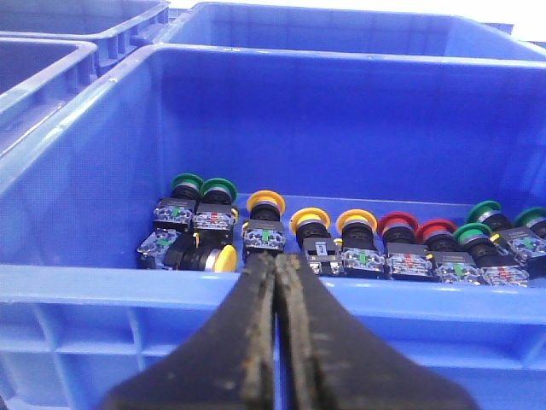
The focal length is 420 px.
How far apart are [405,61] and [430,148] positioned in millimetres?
97

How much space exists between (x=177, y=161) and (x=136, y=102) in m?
0.106

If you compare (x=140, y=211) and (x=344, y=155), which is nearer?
(x=140, y=211)

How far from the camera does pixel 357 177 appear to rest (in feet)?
1.497

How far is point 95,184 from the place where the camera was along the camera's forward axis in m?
0.268

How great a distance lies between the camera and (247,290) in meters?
0.094

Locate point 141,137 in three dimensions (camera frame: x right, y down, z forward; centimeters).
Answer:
(-11.1, -4.3, 35.4)

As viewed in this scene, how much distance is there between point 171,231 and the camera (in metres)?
0.360

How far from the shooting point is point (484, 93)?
0.412 metres

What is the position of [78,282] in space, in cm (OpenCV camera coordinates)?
(-6.2, 3.0, 13.6)

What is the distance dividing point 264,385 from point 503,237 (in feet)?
1.255

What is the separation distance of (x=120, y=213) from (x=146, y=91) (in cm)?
11.4

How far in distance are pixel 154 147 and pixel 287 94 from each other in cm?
13.6

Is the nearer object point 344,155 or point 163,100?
point 163,100

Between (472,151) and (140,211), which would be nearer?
(140,211)

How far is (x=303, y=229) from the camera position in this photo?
376 mm

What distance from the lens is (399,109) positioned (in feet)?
1.373

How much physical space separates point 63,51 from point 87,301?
0.333 m

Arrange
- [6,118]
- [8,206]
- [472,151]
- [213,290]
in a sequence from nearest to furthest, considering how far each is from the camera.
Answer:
1. [213,290]
2. [8,206]
3. [6,118]
4. [472,151]

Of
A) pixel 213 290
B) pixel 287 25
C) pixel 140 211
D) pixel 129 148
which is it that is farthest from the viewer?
pixel 287 25

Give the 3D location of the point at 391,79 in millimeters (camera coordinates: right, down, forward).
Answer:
(112, -104, 403)

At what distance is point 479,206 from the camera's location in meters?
0.418

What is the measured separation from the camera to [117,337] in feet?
0.514
